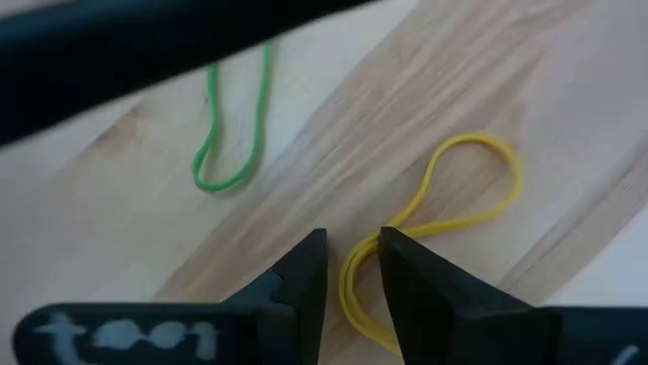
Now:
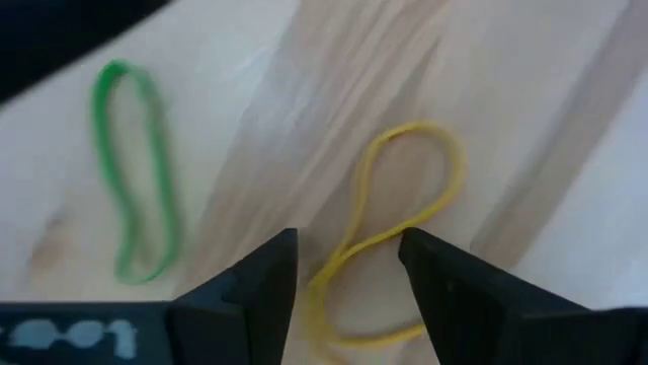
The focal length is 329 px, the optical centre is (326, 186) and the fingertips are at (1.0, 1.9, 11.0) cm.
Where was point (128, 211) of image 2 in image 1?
[214, 120]
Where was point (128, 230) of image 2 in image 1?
[209, 136]
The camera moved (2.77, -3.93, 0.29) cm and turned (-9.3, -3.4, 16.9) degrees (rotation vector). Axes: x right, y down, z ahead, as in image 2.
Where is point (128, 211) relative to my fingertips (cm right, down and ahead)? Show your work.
Same point in image 1: (214, 120)
Lens distortion: small
Corrected for the turn = (214, 120) rotated by (9.3, 3.4, -16.9) degrees = (209, 99)
Shift in y = 99 - 211 = -112 px
Pixels from centre = 99 - 186 = -87 px
Depth = (focal length * move down - pixels from centre * move ahead) / shift = (329 * (-3.93) - (-87) * 0.29) / (-112) = (-1292.97 - (-25.23)) / (-112) = -1267.74 / (-112) = 11.3 cm
Right of the camera = (x - centre x) * depth / focal length = (128 - 326) * 11.3 / 329 = -6.8 cm
Down from the camera = (y - centre y) * depth / focal length = (211 - 186) * 11.3 / 329 = 0.9 cm
From the fingertips = (right, down, depth) - fingertips = (-6.8, 0.9, 11.3) - (1.0, 1.9, 11.0) = (-7.8, -1.0, 0.3) cm
Between the fingers? no
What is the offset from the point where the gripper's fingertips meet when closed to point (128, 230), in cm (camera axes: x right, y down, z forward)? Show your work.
Same point in image 1: (209, 136)
Lens distortion: small
Corrected for the turn = (209, 136) rotated by (9.3, 3.4, -16.9) degrees = (210, 116)
Shift in y = 116 - 230 = -114 px
Pixels from centre = 116 - 186 = -70 px
Depth = (focal length * move down - pixels from centre * move ahead) / shift = (329 * (-3.93) - (-70) * 0.29) / (-114) = (-1292.97 - (-20.3)) / (-114) = -1272.67 / (-114) = 11.2 cm
Right of the camera = (x - centre x) * depth / focal length = (128 - 326) * 11.2 / 329 = -6.7 cm
Down from the camera = (y - centre y) * depth / focal length = (230 - 186) * 11.2 / 329 = 1.5 cm
From the fingertips = (right, down, depth) - fingertips = (-6.7, 1.5, 11.2) - (1.0, 1.9, 11.0) = (-7.7, -0.4, 0.2) cm
Between the fingers? no
